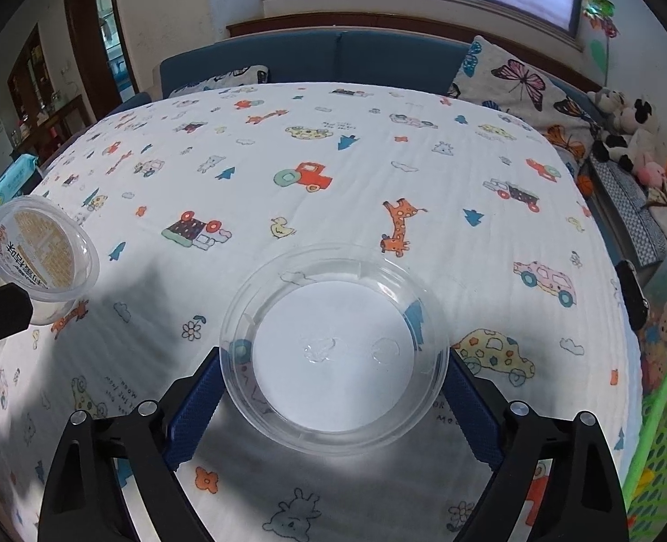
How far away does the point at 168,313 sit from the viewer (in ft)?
0.44

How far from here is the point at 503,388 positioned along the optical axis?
105 mm

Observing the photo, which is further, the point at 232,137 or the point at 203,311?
the point at 232,137

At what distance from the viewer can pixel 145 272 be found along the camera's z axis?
15.2cm

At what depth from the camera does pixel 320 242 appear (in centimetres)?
16.0

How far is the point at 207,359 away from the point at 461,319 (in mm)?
120

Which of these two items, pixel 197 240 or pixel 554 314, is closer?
pixel 554 314

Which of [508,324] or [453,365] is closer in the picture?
[453,365]

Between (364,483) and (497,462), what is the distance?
56 mm

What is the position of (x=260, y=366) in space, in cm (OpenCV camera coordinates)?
(-3.3, 4.3, 11.8)

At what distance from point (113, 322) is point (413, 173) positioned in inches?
9.37

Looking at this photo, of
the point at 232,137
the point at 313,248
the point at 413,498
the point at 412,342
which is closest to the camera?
the point at 413,498

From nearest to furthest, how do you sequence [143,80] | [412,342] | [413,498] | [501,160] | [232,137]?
1. [413,498]
2. [412,342]
3. [501,160]
4. [232,137]
5. [143,80]

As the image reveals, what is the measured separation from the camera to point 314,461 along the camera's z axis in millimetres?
93

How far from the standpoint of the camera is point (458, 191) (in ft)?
0.62

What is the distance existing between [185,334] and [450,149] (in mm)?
259

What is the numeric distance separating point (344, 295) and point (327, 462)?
8.1cm

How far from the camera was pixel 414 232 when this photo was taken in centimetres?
16.3

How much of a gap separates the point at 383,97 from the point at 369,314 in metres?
0.31

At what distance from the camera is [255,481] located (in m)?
0.09

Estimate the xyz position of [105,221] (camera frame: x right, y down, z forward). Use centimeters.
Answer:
(-21.4, -4.7, 19.0)

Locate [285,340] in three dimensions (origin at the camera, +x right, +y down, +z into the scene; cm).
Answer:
(-2.3, 3.2, 12.5)

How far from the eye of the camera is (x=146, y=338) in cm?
12.5
